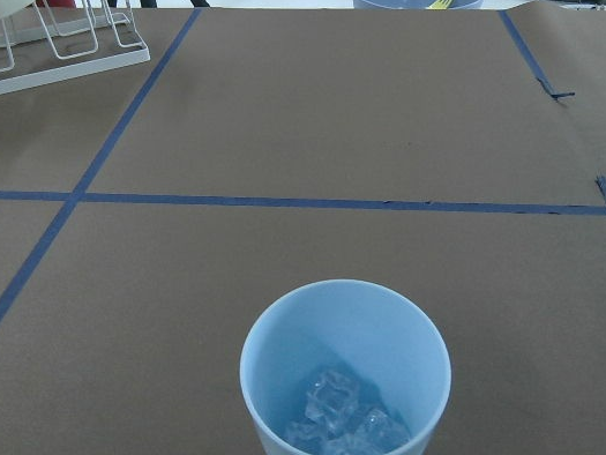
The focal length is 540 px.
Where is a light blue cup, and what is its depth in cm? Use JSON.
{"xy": [334, 322], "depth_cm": 23.3}
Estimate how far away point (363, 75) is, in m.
0.56
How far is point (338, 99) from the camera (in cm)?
51.8
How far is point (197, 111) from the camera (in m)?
0.51
